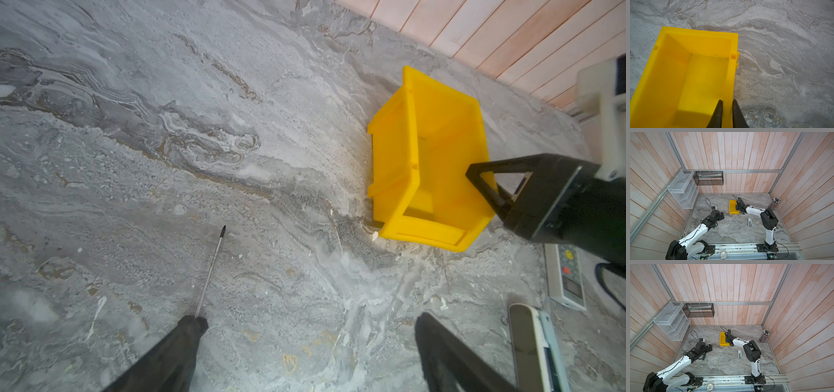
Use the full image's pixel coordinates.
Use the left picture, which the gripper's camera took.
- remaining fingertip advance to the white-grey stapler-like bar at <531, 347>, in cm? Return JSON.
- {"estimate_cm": 10.3}
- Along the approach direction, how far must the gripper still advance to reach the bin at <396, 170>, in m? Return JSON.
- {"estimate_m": 0.162}
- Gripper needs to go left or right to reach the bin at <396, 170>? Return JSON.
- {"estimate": "right"}
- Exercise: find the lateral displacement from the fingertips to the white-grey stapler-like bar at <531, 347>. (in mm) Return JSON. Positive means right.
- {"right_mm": 281}
